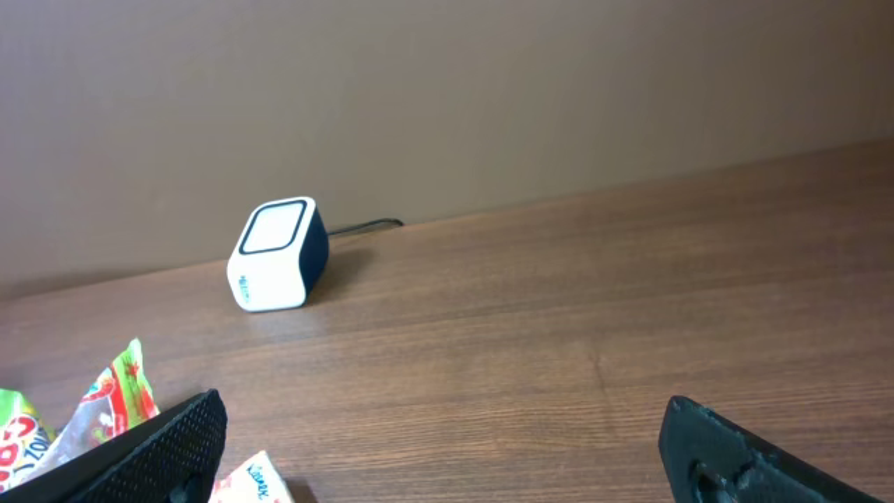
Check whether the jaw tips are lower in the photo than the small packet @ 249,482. no
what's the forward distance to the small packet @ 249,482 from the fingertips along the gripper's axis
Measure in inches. 4
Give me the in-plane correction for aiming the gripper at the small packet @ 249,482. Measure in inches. 5 left, then 6 down
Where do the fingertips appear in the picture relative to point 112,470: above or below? above
